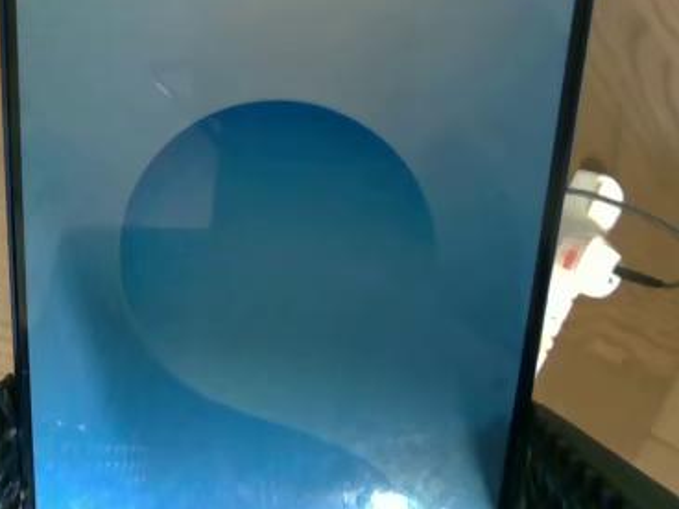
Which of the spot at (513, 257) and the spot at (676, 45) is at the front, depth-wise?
The spot at (513, 257).
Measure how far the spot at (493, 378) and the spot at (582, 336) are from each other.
25.6 inches.
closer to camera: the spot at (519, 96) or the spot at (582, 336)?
The spot at (519, 96).
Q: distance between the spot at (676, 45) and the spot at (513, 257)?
25.9 inches.
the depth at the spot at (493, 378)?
3.5 inches.
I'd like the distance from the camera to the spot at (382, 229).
3.2 inches.
